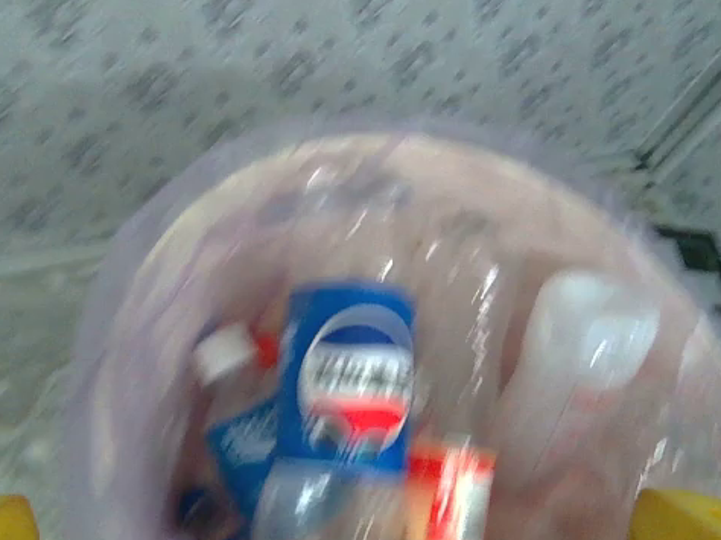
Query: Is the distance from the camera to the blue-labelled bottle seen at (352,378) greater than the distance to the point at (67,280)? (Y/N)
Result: N
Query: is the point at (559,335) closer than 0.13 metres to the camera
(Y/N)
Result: N
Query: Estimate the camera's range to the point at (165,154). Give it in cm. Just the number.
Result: 52.5
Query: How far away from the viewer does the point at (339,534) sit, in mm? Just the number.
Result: 225
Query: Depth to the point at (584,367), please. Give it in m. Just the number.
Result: 0.280
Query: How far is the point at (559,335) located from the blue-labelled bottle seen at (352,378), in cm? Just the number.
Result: 10.7
